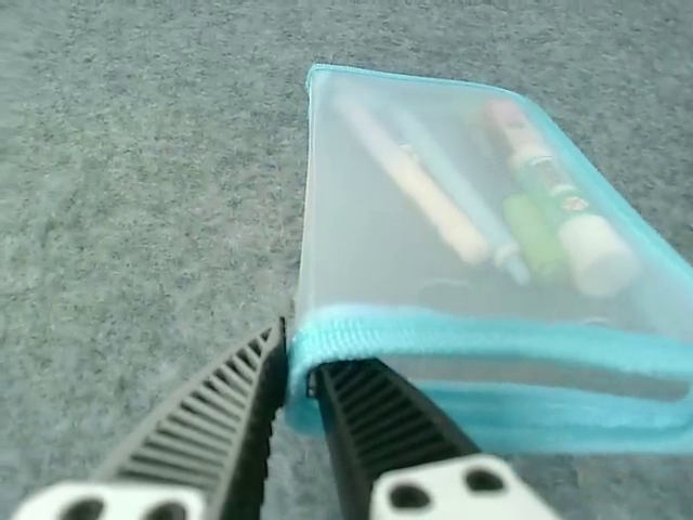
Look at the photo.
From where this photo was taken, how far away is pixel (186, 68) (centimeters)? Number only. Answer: 27.9
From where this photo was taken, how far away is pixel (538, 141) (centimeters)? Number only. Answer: 23.3
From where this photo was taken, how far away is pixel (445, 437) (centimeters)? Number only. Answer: 8.5
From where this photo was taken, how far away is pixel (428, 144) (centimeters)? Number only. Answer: 22.7
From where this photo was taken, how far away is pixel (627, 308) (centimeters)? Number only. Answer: 18.4
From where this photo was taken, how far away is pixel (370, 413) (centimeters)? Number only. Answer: 9.5
